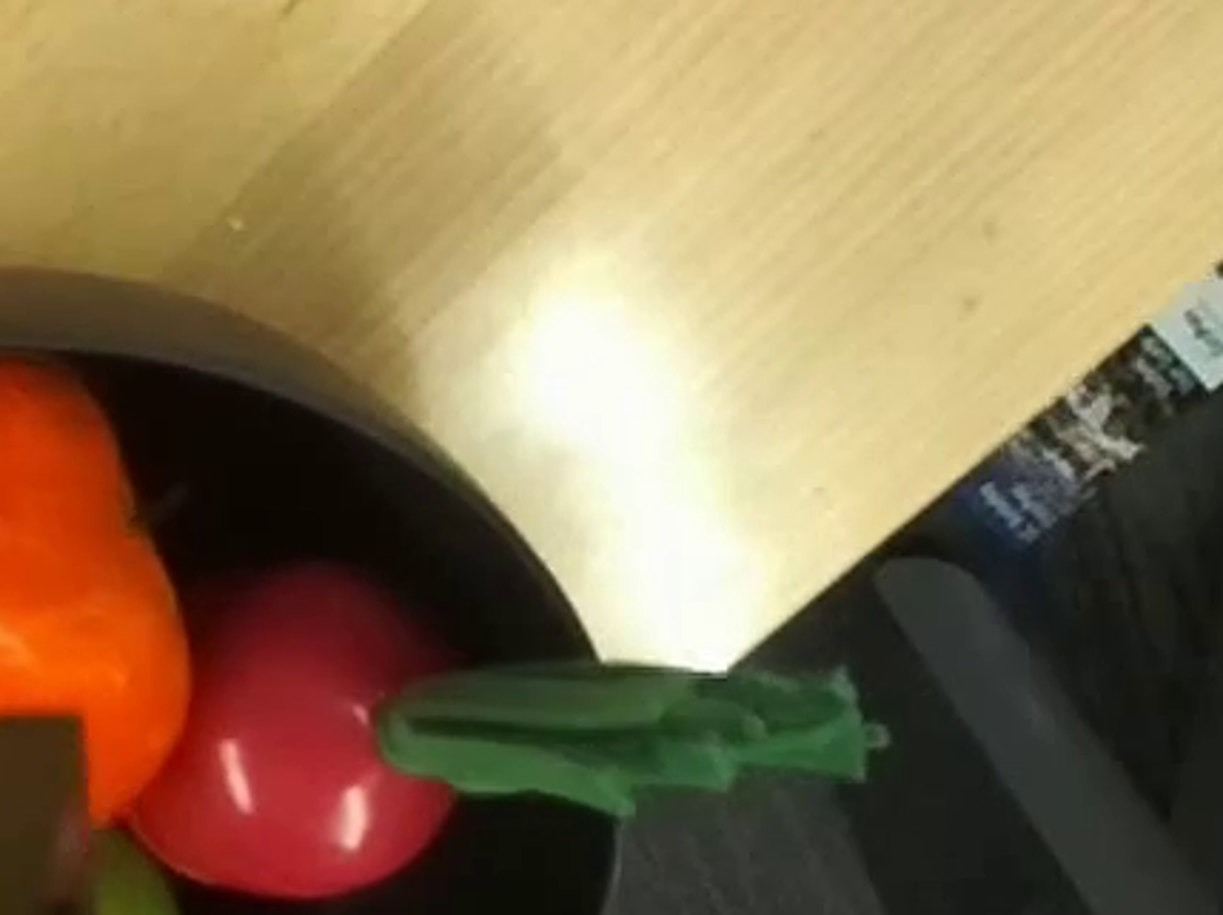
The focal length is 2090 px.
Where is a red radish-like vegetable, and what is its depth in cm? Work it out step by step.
Location: (280, 810)
Edge pixels: (268, 895), (358, 574)
Size in the image = √((358 - 268)² + (895 - 574)²) = 333 px
True size ≈ 4.8 cm
Distance = focal length × true size / size in the image = 2090 × 4.8 / 333 = 30.1 cm
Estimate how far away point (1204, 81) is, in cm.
31.3
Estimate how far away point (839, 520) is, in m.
0.349
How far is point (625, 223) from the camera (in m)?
0.312
